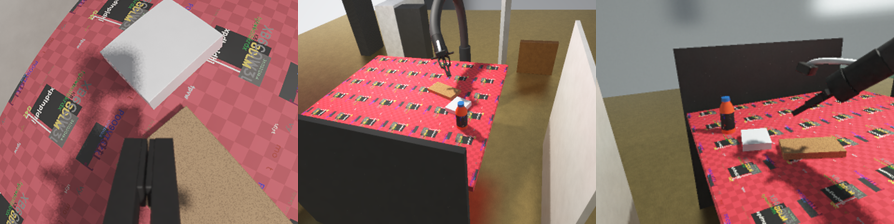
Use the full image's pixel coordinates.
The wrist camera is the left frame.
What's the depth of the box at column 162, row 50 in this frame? 23.7 centimetres from the camera.
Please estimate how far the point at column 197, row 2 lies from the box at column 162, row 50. Roughly 10.2 centimetres in a straight line.
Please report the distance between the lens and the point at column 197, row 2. It's roughly 27.6 centimetres from the lens.
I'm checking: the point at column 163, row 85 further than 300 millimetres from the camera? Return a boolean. False
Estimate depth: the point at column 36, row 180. Maybe 25.4 centimetres.
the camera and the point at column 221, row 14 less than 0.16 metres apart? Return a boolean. False
